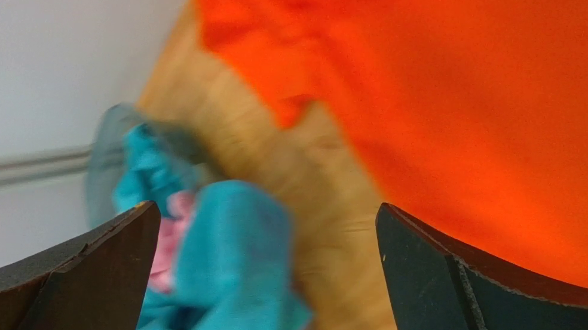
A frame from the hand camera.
State the distance between the gripper fingertips and the orange cloth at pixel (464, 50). Give it in centimetres. A rough figure will do. Just the number. Answer: 19
